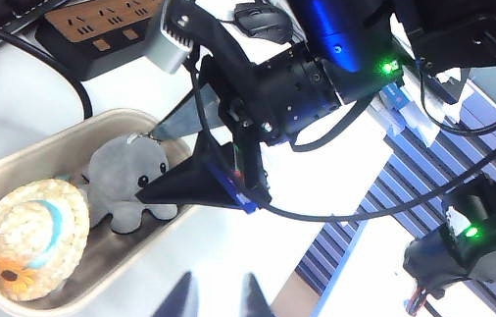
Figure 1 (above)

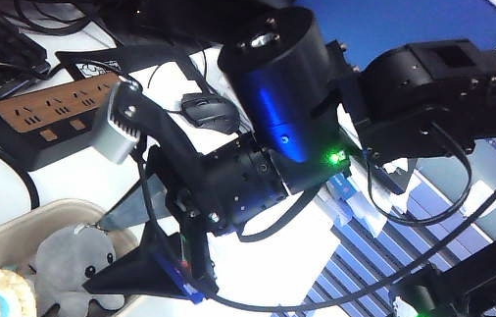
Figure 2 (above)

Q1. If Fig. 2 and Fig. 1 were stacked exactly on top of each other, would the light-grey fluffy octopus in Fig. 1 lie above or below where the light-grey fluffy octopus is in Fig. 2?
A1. above

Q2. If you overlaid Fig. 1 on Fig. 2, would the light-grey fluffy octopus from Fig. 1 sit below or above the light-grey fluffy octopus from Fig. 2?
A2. above

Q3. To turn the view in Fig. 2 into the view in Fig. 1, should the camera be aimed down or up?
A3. down

